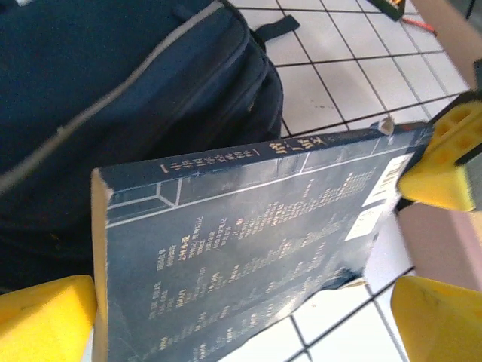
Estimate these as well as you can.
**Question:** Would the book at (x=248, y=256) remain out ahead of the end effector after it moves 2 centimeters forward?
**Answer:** yes

